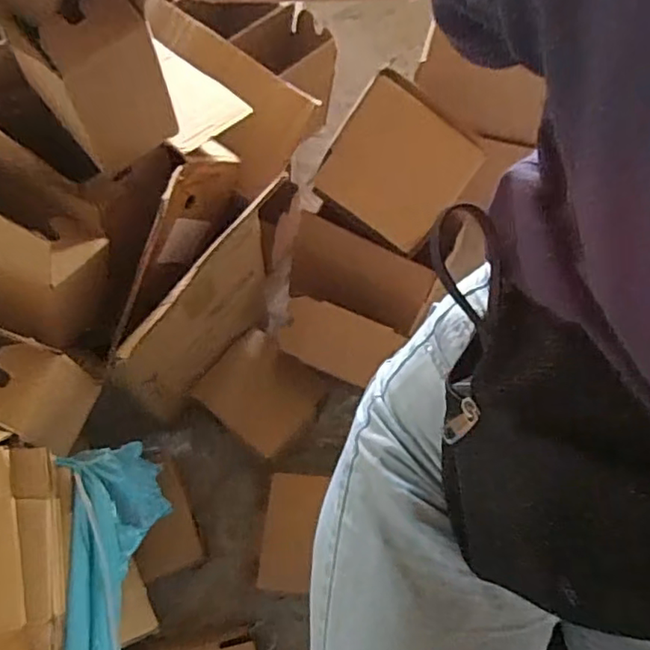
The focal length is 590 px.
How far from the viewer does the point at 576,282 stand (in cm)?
29.6

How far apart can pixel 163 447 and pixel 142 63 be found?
561 millimetres

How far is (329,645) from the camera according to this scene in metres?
0.41

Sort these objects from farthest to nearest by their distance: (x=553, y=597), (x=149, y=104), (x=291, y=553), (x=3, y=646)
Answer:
1. (x=291, y=553)
2. (x=149, y=104)
3. (x=3, y=646)
4. (x=553, y=597)

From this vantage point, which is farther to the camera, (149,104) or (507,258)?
(149,104)

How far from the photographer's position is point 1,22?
1.700 feet

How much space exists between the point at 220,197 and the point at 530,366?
0.56 m

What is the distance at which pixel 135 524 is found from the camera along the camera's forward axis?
697 mm

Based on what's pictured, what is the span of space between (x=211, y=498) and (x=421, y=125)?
63.7cm

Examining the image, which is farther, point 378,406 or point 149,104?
point 149,104

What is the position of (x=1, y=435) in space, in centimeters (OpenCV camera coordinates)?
(-30.0, 10.7, 52.1)

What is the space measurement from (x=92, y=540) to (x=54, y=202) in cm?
33.7

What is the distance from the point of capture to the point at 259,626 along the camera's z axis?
86.5 cm

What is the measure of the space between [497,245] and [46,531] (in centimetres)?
46.6

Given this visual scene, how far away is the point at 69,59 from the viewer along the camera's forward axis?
1.689 ft

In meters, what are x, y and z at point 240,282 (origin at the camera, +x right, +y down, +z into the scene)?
(-0.124, -0.050, 0.868)

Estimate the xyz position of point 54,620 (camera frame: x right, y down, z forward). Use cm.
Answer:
(-24.8, 27.2, 48.5)

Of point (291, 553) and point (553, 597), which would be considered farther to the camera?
point (291, 553)

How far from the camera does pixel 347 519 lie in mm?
434

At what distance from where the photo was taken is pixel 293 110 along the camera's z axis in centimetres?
78.9

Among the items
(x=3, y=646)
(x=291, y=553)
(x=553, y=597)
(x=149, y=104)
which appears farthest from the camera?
(x=291, y=553)

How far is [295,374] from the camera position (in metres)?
1.05

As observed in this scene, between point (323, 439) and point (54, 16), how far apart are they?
0.68 meters
